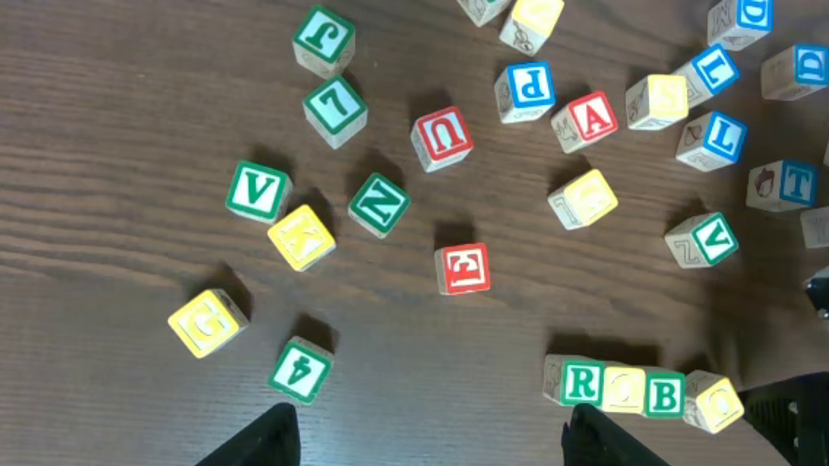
**Question:** What distance separates the yellow block at (625, 379) from the red-lettered cube at (462, 265), in inches? Digits only.
**Answer:** 5.3

**Question:** For a two-finger grasp, how wide is the red-lettered cube at (462, 265), in inches? Digits only.
**Answer:** 1.3

**Question:** Can you tell how far the red-lettered cube at (462, 265) is from the camera, in inches? Digits only.
**Answer:** 12.0

**Question:** distance camera the yellow block at (625, 379)
Measure in inches. Digits only.
**Answer:** 12.6

